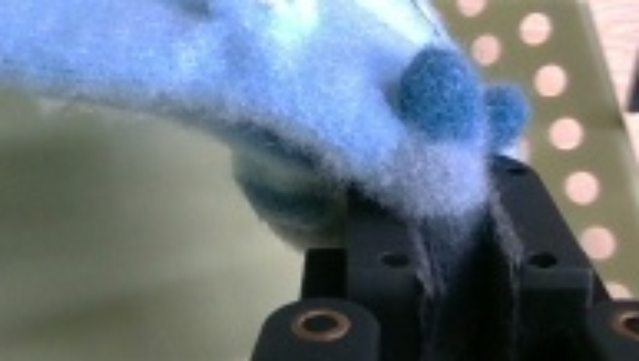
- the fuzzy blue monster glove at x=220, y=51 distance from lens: 8.2 centimeters.
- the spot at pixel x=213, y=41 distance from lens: 8.2 centimeters.
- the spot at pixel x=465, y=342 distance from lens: 9.0 centimeters.
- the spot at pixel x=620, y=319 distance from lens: 6.9 centimeters.
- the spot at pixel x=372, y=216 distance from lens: 9.2 centimeters.
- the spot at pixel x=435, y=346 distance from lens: 9.0 centimeters.
